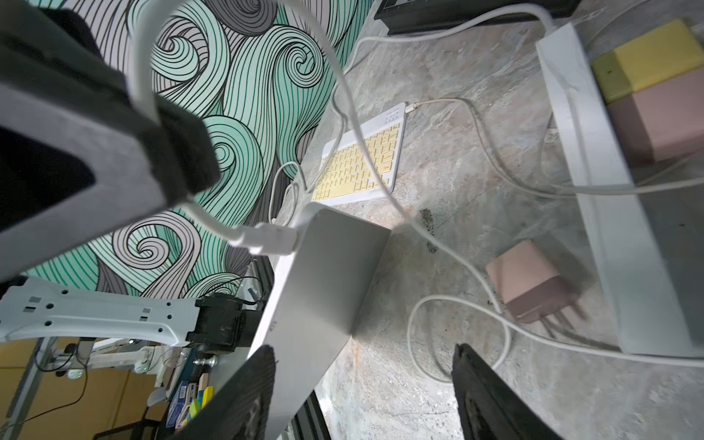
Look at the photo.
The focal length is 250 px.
The distance separating the keyboard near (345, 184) from the fingertips is 37.2 centimetres.
